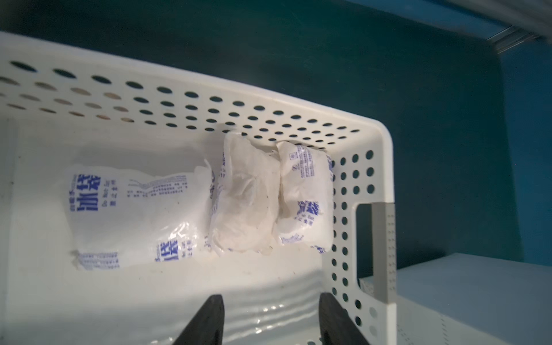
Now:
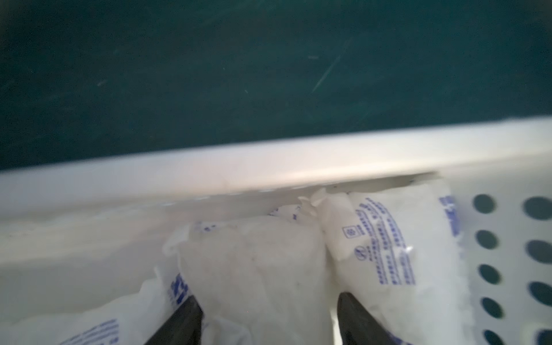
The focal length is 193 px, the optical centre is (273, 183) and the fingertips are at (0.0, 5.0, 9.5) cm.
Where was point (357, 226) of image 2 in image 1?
[295, 153]
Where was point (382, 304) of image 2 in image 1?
[301, 186]
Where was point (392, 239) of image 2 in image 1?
[308, 158]
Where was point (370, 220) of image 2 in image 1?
[301, 150]
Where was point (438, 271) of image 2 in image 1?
[325, 174]
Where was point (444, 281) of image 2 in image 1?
[326, 178]
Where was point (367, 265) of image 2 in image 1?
[297, 171]
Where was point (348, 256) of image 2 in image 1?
[289, 171]
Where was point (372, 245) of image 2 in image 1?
[300, 162]
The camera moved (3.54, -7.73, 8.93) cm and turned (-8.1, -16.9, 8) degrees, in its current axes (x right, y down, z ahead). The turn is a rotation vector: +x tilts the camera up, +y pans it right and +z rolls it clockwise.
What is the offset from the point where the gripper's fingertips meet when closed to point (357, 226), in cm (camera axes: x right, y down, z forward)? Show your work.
Match in image 1: (295, 153)
Lens distortion: small, but non-square pixels can throw off triangulation
Depth ≈ 8.1 cm
Right of the camera = (x - centre x) · depth / focal length = (357 - 273) · 8.1 / 193 = 3.5 cm
Down from the camera = (y - centre y) · depth / focal length = (226 - 183) · 8.1 / 193 = 1.8 cm
Offset = (right, down, depth) - fingertips = (3.5, 1.8, 8.1) - (0.0, 5.0, 9.5) = (3.5, -3.2, -1.4) cm
Between the fingers? no
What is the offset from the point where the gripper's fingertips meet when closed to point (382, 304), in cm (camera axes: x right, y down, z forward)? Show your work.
Match in image 1: (301, 186)
Lens distortion: small
Corrected for the turn = (301, 186) rotated by (8.1, 16.9, -8) degrees = (362, 149)
Parallax in y = 149 - 304 = -155 px
Pixels from centre = 149 - 183 = -34 px
Depth = (focal length · move down - pixels from centre · move ahead) / parallax = (193 · (-7.73) - (-34) · 8.93) / (-155) = (-1491.89 - (-303.62)) / (-155) = -1188.27 / (-155) = 7.7 cm
Right of the camera ≈ 4.4 cm
Down from the camera ≈ 4.5 cm
Offset = (right, down, depth) - fingertips = (4.4, 4.5, 7.7) - (0.0, 5.0, 9.5) = (4.4, -0.5, -1.8) cm
Between the fingers? maybe
